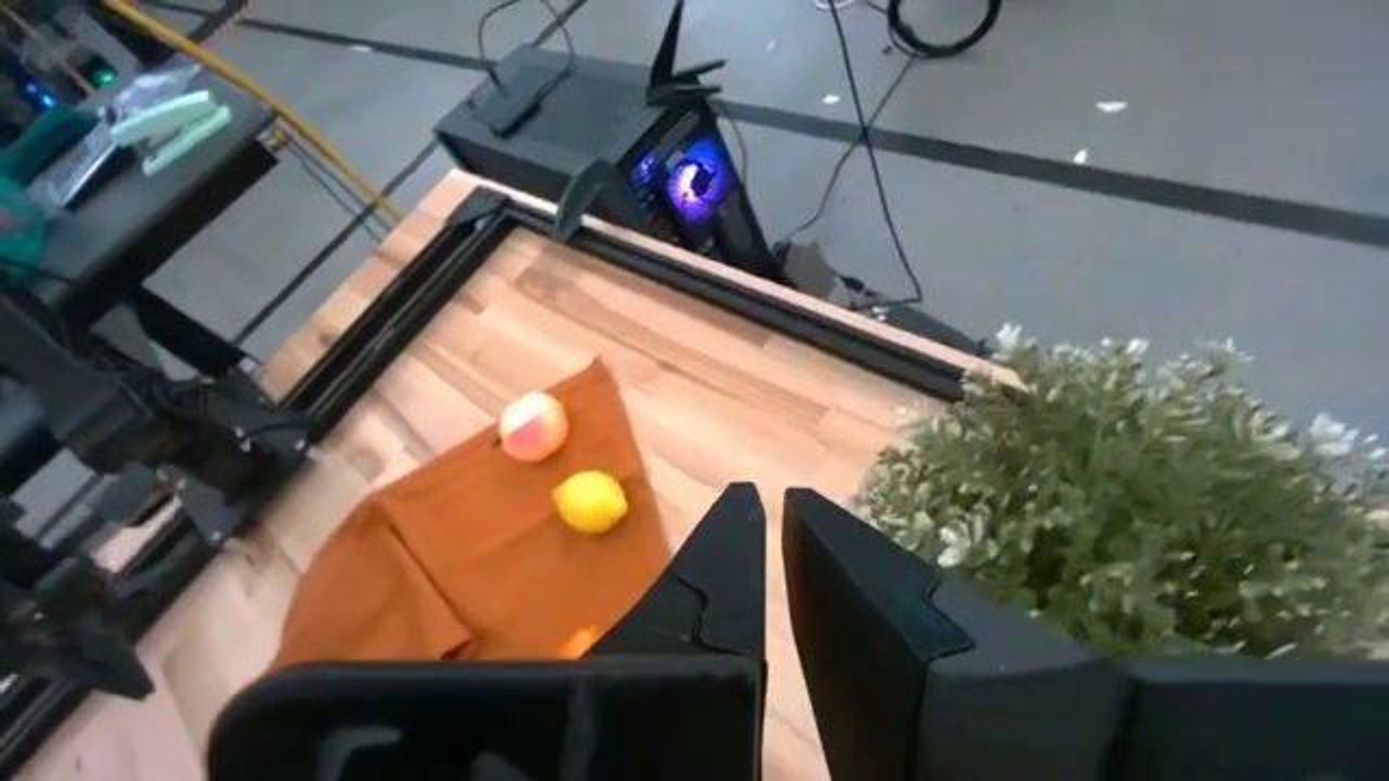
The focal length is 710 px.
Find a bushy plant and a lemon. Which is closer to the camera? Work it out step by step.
Bushy plant: pixel (1116, 495), depth: about 21.4 cm
Lemon: pixel (591, 500), depth: about 49.0 cm
Comparison: 21.4 < 49.0
Answer: bushy plant
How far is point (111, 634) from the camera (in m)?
0.403
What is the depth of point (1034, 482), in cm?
23.3
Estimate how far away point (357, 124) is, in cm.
315.7
